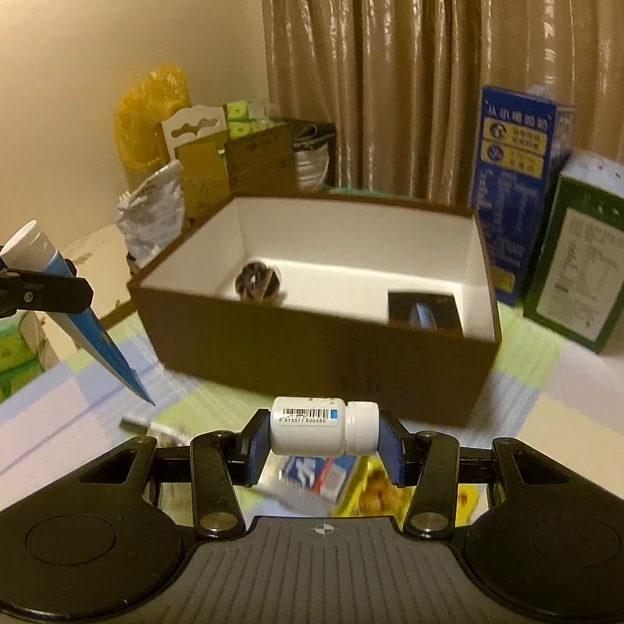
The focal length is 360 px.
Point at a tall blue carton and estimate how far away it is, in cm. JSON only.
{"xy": [525, 133], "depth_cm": 29.6}
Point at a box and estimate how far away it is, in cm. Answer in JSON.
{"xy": [339, 252], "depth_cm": 49.3}
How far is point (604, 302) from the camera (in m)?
0.321
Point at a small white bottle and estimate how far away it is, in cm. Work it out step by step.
Pixel: (306, 427)
Opposite edges: (323, 457), (325, 398)
Size in the image = √((325 - 323)² + (457 - 398)²) = 59 px
Real size ≈ 2.3 cm
Depth = focal length · real size / size in the image = 360 · 2.3 / 59 = 14.0 cm
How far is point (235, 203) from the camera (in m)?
0.479
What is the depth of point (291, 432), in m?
0.129
